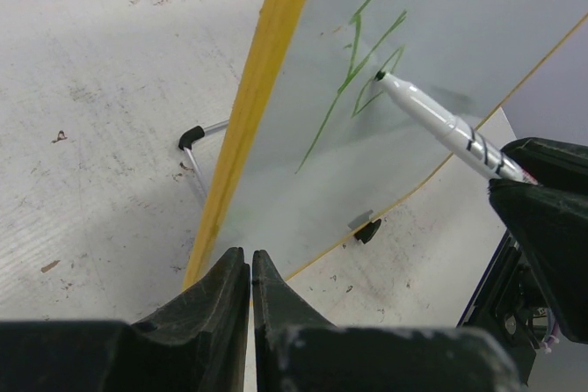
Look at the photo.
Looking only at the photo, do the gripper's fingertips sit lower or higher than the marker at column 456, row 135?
lower

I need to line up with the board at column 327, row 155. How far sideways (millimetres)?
right: 33 mm

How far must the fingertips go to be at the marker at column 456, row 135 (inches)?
3 in

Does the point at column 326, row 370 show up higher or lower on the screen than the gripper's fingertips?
lower

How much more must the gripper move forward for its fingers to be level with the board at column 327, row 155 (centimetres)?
4 cm

